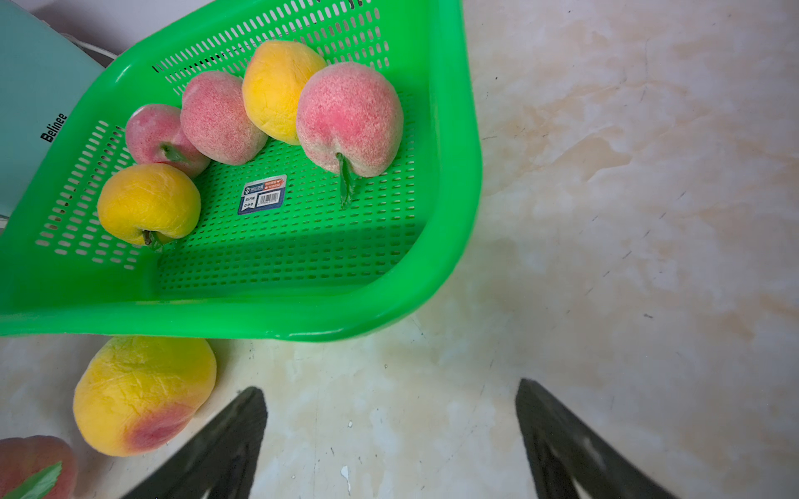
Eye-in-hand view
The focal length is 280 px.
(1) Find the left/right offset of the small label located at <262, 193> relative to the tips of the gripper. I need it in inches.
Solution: Estimate: 5.2 inches left.
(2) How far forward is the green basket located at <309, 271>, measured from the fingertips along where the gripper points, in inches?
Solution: About 5.3 inches.
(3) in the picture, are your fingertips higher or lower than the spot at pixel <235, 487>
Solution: In the picture, the fingertips appear higher than the spot at pixel <235, 487>.
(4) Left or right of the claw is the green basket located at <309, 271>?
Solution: Pretty sure it's left.
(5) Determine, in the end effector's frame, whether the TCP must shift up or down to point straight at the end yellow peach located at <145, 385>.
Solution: It's down in the gripper's frame.
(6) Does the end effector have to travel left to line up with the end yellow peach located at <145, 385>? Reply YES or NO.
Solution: YES.
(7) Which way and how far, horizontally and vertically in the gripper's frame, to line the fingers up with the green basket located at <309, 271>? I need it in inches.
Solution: It's 2.7 inches left and 1.4 inches down in the gripper's frame.
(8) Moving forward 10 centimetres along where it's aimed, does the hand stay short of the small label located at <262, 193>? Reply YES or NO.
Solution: YES.
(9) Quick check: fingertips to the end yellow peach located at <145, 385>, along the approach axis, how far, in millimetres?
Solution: Something like 57 millimetres.
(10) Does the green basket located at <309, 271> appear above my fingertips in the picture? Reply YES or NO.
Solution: YES.
